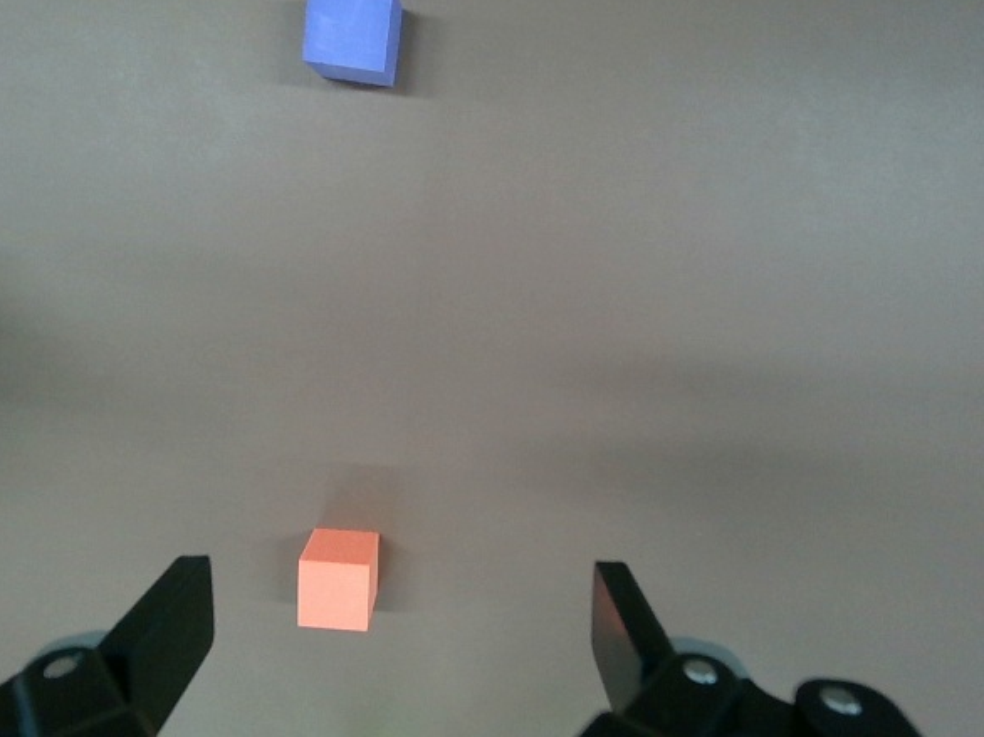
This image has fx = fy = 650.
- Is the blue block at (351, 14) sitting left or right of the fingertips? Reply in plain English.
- In this image, the blue block at (351, 14) sits on the gripper's left.
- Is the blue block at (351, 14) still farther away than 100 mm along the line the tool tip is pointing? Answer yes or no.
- yes
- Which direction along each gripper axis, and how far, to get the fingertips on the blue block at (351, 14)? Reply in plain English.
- In the gripper frame, the offset from the fingertips to the blue block at (351, 14) is 56 mm to the left, 251 mm up and 321 mm forward.
